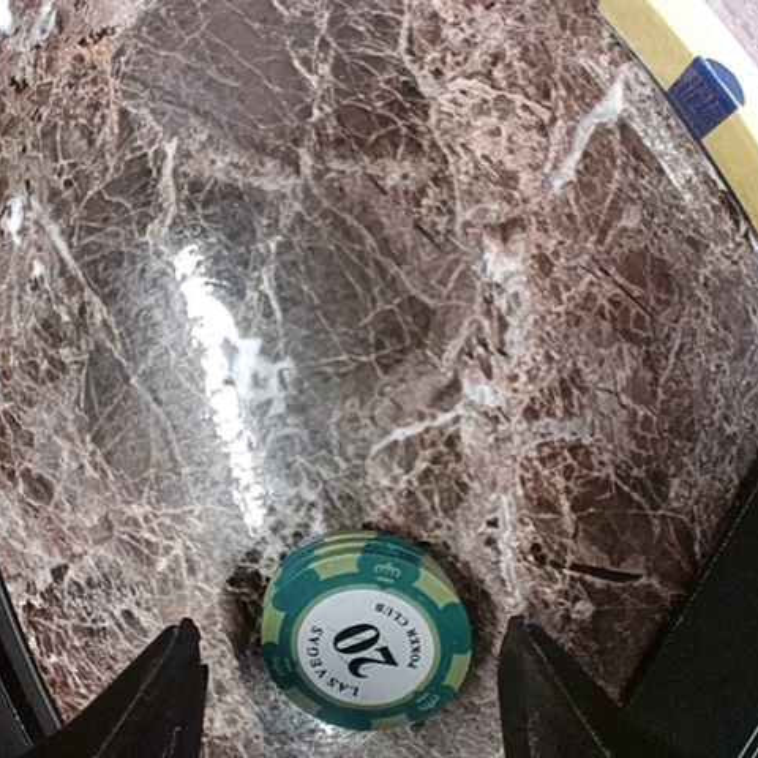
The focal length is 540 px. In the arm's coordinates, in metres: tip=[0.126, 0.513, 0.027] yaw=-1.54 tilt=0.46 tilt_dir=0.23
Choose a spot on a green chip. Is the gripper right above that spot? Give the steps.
Green chip: pixel (367, 624)
Where the gripper would land: (352, 654)
Offset right in the image ≈ 0.002 m
Offset up in the image ≈ 0.007 m
Image right, in the arm's axes = (cos(yaw), sin(yaw)) = (cos(-1.54), sin(-1.54)) = (0.031, -1.000)
Image up, in the arm's axes = (-sin(yaw), cos(yaw)) = (1.000, 0.031)
Move = offset right × image right + offset up × image up = 0.002 × (0.031, -1.000) + 0.007 × (1.000, 0.031) = (0.007, -0.002) m
Target = tip + move = (0.126, 0.513) + (0.007, -0.002) = (0.133, 0.511) m
Length of the move = √(0.007² + (-0.002)²) = 0.007 m
Lined up (within 0.02 m)? 0.007 < 0.02, so yes
